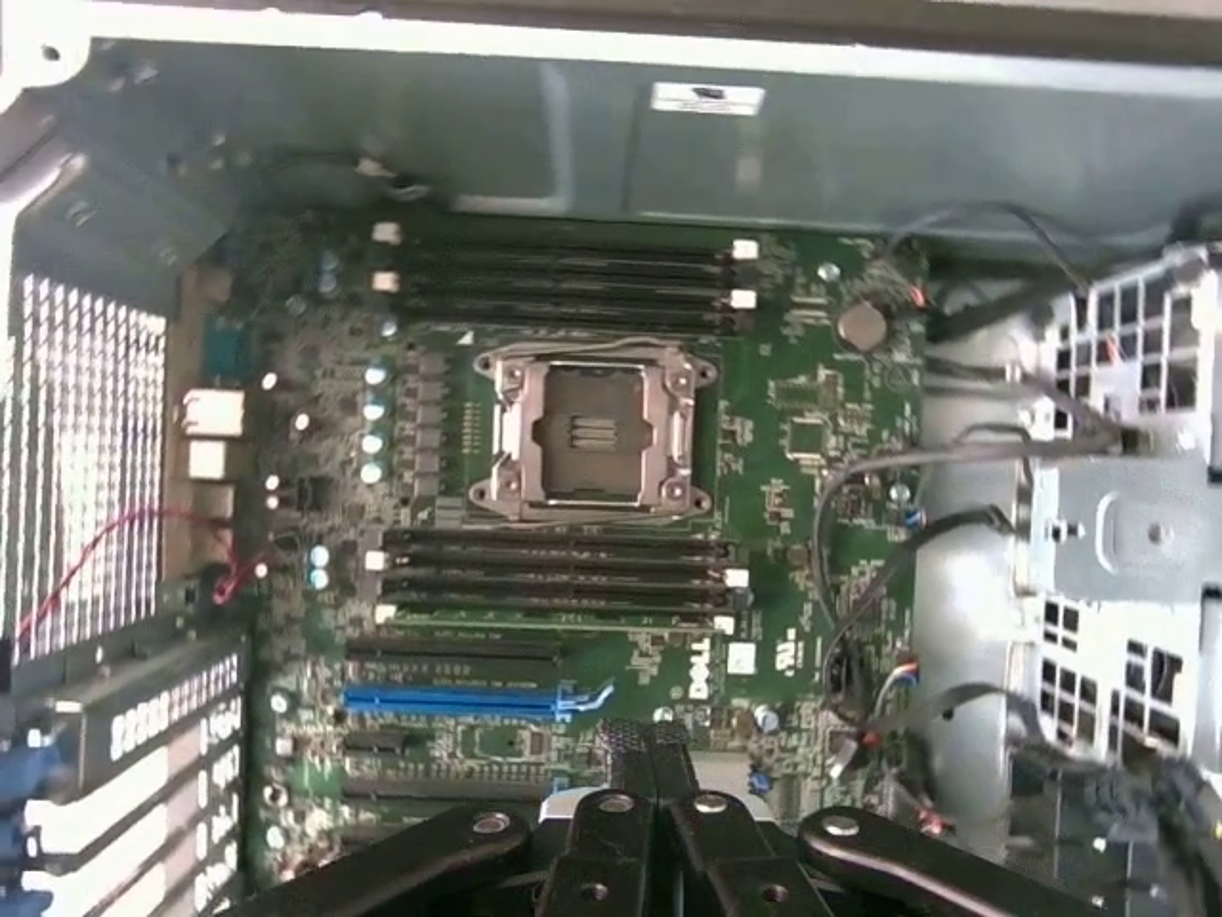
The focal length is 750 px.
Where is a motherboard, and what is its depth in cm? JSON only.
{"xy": [554, 438], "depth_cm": 32.2}
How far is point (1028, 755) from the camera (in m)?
0.280
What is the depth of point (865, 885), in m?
0.092
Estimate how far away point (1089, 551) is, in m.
0.249
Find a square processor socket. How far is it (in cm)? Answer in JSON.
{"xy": [596, 419], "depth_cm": 32.4}
